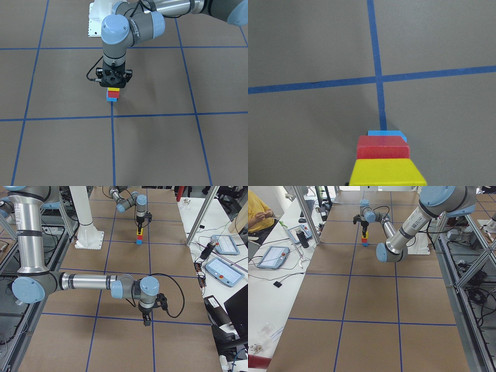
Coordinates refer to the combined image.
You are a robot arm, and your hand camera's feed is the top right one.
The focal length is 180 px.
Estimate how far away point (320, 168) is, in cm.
26.5
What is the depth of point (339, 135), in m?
0.266
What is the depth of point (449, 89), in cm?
27.0
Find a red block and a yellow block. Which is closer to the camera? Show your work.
Red block: at (383, 147), depth ≈ 17.1 cm
Yellow block: at (387, 172), depth ≈ 13.8 cm
Compare the depths: 13.8 < 17.1
Closer: yellow block
